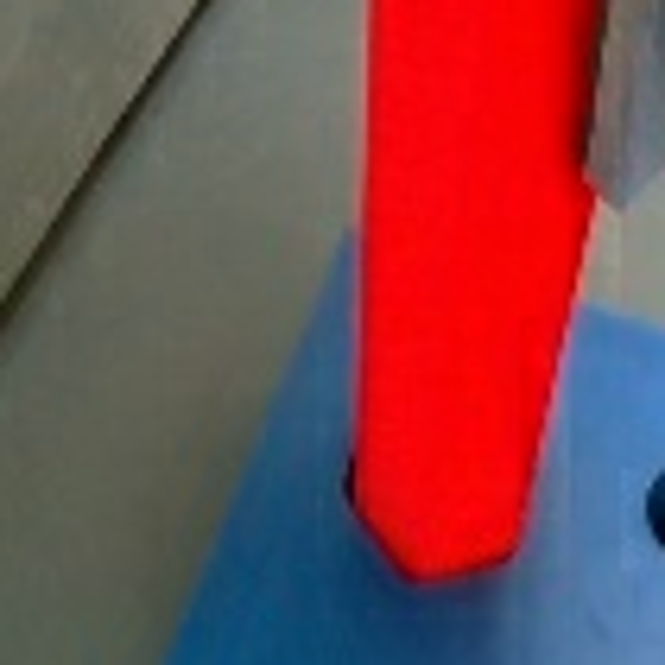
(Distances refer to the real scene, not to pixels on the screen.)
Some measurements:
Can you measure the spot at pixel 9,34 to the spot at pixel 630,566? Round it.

Around 23 cm

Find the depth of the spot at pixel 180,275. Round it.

Around 32 cm

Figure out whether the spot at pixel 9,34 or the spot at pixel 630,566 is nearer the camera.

The spot at pixel 630,566

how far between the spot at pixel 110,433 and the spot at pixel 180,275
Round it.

Around 5 cm

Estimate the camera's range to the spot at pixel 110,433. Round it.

Around 30 cm

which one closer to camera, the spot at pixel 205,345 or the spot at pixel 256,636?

The spot at pixel 256,636

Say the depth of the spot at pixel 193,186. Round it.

Around 34 cm

